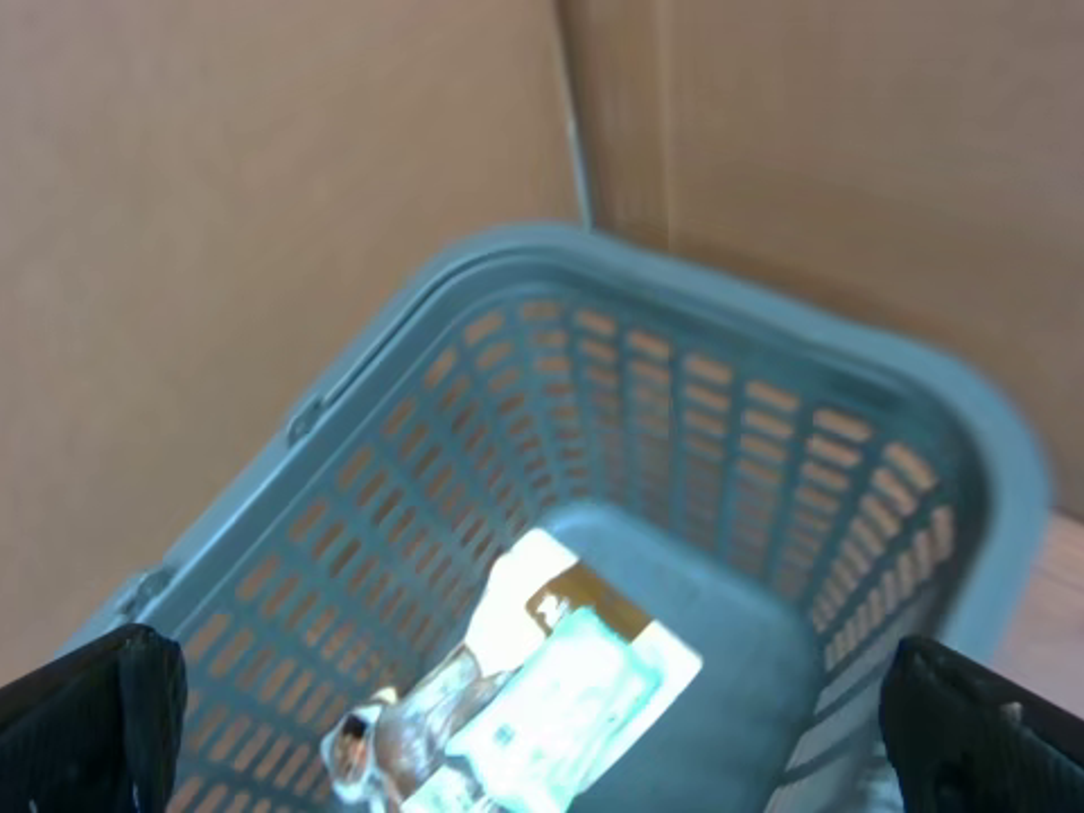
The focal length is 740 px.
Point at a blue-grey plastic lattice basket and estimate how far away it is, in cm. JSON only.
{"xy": [782, 470], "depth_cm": 39.4}
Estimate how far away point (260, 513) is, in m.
0.35
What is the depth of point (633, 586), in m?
0.53
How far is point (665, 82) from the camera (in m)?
0.54
